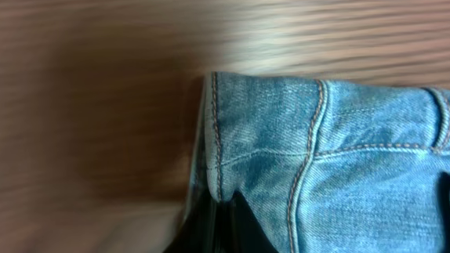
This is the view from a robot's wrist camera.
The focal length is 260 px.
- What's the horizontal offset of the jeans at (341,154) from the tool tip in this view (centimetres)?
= 4.6 right
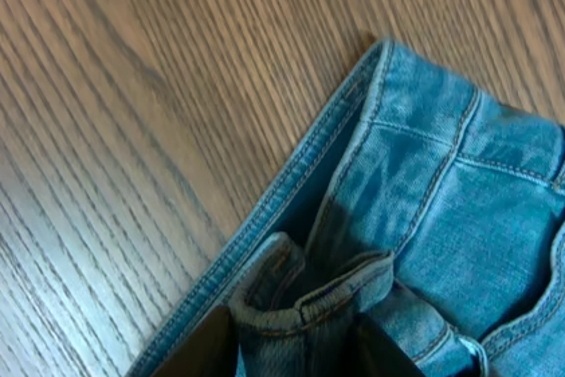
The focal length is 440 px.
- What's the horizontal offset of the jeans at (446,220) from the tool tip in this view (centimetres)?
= 6.1 right
